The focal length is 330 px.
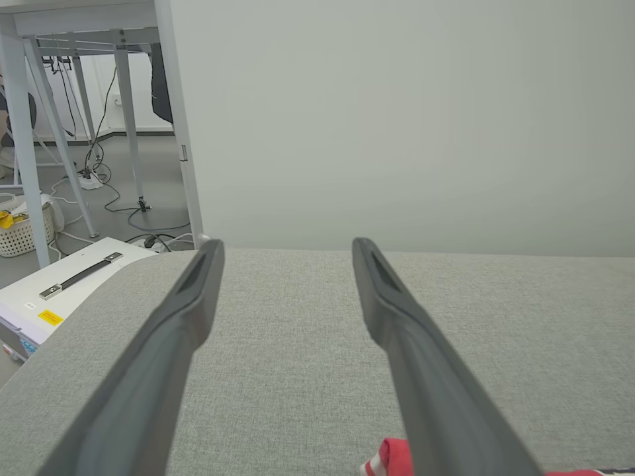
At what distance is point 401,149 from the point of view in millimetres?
572

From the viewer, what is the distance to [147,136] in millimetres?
2497

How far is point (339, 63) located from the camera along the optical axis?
0.508 m

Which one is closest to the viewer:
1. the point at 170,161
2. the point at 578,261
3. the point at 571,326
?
the point at 571,326

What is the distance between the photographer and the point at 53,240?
1.046 meters

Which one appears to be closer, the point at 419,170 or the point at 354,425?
the point at 354,425

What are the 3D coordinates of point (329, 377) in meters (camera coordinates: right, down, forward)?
(0.009, 0.110, 0.261)

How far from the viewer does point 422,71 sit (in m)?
0.509

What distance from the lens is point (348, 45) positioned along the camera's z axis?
1.625 feet

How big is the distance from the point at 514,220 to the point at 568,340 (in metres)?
0.367

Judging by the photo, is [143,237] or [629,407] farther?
[143,237]

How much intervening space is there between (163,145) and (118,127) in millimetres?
476

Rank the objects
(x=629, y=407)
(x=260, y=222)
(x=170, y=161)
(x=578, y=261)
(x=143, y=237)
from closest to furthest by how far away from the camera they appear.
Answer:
(x=629, y=407), (x=578, y=261), (x=260, y=222), (x=143, y=237), (x=170, y=161)

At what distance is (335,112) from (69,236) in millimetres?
1094

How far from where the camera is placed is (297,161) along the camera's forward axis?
0.593 metres

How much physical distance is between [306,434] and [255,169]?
0.479 meters

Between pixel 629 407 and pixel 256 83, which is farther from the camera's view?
pixel 256 83

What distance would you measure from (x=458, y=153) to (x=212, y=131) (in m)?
0.431

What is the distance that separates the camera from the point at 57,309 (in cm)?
55.2

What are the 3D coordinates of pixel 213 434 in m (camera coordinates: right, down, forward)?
(-0.072, 0.136, 0.217)

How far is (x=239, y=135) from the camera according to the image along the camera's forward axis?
0.574 m

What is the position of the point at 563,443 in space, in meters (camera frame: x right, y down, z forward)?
(0.161, 0.135, 0.228)

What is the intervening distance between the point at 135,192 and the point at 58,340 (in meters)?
1.346
